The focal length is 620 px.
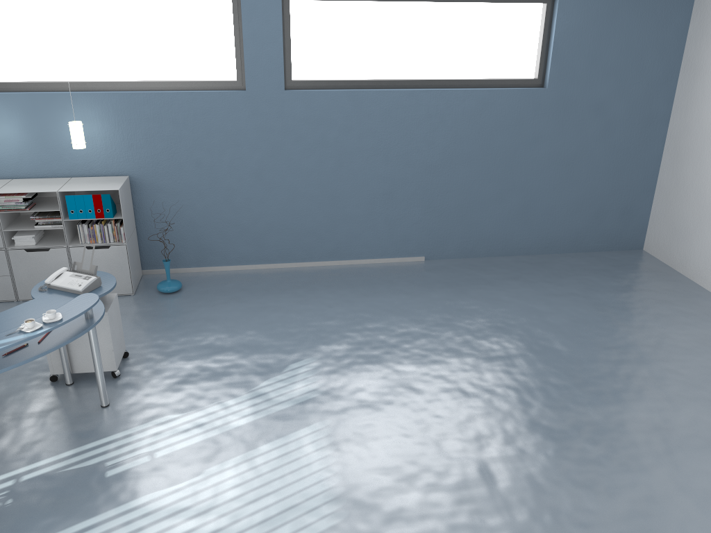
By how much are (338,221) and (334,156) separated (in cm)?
75

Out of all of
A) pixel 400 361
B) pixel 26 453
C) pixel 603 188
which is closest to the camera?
pixel 26 453

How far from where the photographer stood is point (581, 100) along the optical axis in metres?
6.96

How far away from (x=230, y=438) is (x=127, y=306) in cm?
250

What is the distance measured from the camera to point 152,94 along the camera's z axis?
20.5 ft

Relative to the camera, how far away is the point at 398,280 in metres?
6.90

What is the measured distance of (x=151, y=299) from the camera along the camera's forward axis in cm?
638

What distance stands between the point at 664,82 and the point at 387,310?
418cm

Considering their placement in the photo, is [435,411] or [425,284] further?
[425,284]

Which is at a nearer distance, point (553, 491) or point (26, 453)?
point (553, 491)

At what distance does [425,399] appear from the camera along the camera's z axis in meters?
4.81

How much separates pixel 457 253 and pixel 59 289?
4462 mm

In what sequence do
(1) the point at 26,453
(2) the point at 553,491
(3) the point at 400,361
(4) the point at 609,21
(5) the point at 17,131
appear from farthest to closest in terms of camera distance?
(4) the point at 609,21, (5) the point at 17,131, (3) the point at 400,361, (1) the point at 26,453, (2) the point at 553,491

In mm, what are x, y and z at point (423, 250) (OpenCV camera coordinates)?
(813, -188, 7391)

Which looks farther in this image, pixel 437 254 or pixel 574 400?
pixel 437 254

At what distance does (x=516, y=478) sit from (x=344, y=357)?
188 cm

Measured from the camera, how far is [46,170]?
20.9 feet

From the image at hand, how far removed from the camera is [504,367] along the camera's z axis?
5.25 metres

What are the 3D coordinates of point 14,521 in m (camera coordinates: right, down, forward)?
(-2.02, 1.51, 3.64)

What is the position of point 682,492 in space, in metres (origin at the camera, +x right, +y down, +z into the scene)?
(2.08, 1.44, 3.91)

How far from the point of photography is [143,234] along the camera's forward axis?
680 cm

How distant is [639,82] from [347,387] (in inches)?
194

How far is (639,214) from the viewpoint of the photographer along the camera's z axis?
25.1 ft
